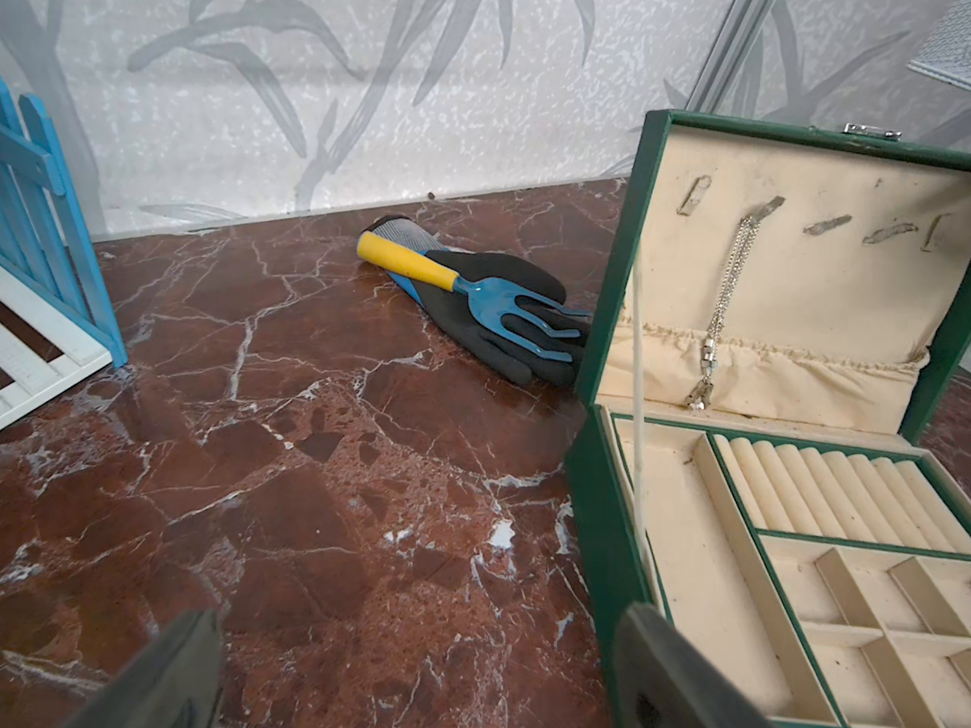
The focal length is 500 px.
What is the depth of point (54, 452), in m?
0.31
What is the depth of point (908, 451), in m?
0.33
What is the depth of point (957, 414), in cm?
46.5
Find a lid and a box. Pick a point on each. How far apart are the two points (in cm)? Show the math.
Lid: pixel (883, 255), depth ≈ 30.6 cm
Box: pixel (802, 540), depth ≈ 27.3 cm
Gap in the image plane ≈ 16.8 cm
Depth gap = 30.6 - 27.3 = 3.3 cm
Straight-line distance = sqrt(gap in the image plane^2 + depth gap^2) = sqrt(16.8^2 + 3.3^2) = 17.1 cm
